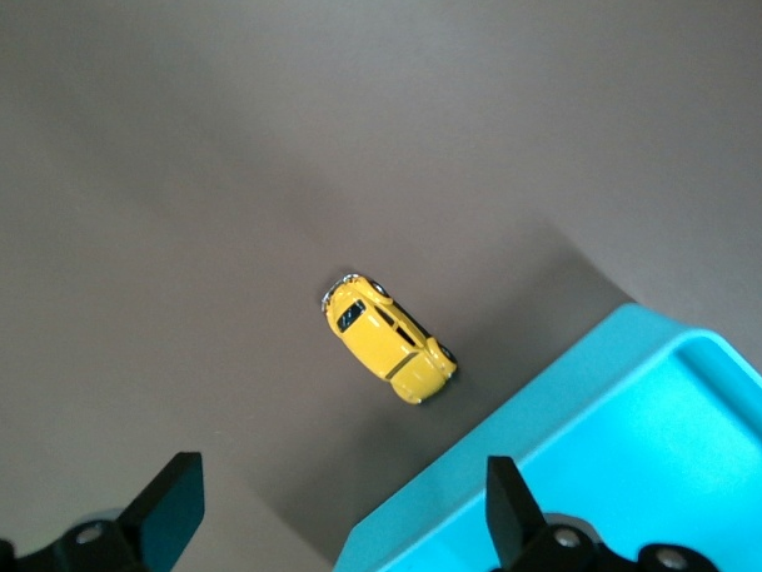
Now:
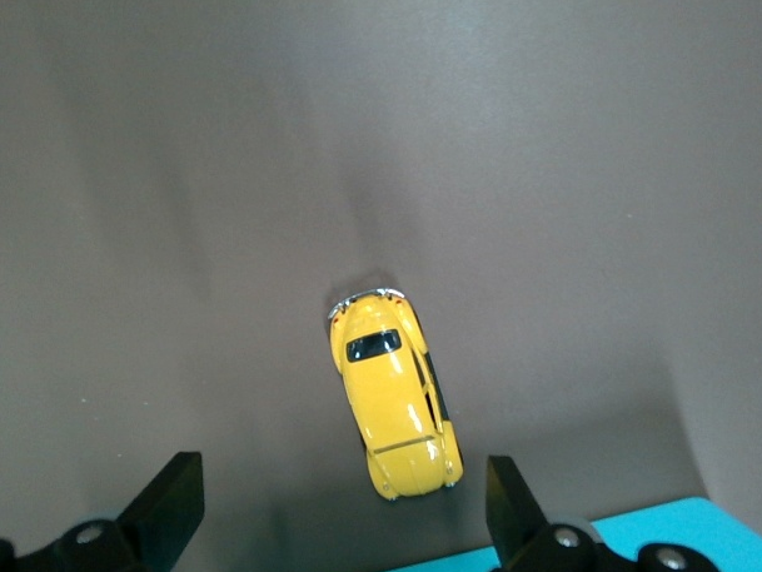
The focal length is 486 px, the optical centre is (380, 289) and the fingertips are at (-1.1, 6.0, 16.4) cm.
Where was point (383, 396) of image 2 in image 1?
[372, 343]
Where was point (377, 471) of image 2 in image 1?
[399, 389]
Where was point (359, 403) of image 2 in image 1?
[360, 354]
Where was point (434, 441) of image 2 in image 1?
[422, 354]
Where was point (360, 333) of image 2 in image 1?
[341, 311]
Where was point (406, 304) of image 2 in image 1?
[361, 280]
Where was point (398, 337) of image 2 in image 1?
[362, 303]
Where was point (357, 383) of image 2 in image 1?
[353, 342]
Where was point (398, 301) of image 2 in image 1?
[355, 280]
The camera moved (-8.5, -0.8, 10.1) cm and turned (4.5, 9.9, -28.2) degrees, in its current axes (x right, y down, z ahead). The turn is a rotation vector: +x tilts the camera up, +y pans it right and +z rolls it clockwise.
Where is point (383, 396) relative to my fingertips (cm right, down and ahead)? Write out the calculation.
Match in image 1: (372, 343)
Lens distortion: small
Without the rotation = (372, 343) rotated by (-4.5, -9.9, 28.2) degrees = (255, 351)
Parallax in x = 255 - 383 = -128 px
Pixels from centre = 255 - 380 = -125 px
Depth = (focal length * move right - pixels from centre * move ahead) / parallax = (486 * (-8.5) - (-125) * 10.1) / (-128) = (-4131 - (-1262.5)) / (-128) = -2868.5 / (-128) = 22.4 cm
Right of the camera = (x - centre x) * depth / focal length = (383 - 380) * 22.4 / 486 = 0.1 cm
Down from the camera = (y - centre y) * depth / focal length = (396 - 289) * 22.4 / 486 = 4.9 cm
From the fingertips = (right, down, depth) - fingertips = (0.1, 4.9, 22.4) - (-1.1, 6.0, 16.4) = (1.2, -1.1, 6.0) cm
Would closing now pinch that exact spot? no
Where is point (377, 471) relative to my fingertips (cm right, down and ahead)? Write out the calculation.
Match in image 1: (399, 389)
Lens distortion: small
Without the rotation = (399, 389) rotated by (-4.5, -9.9, 28.2) degrees = (256, 406)
Parallax in x = 256 - 377 = -121 px
Pixels from centre = 256 - 380 = -124 px
Depth = (focal length * move right - pixels from centre * move ahead) / parallax = (486 * (-8.5) - (-124) * 10.1) / (-121) = (-4131 - (-1252.4)) / (-121) = -2878.6 / (-121) = 23.8 cm
Right of the camera = (x - centre x) * depth / focal length = (377 - 380) * 23.8 / 486 = -0.1 cm
Down from the camera = (y - centre y) * depth / focal length = (471 - 289) * 23.8 / 486 = 8.9 cm
From the fingertips = (right, down, depth) - fingertips = (-0.1, 8.9, 23.8) - (-1.1, 6.0, 16.4) = (1.0, 2.9, 7.4) cm
Would closing now pinch that exact spot? no
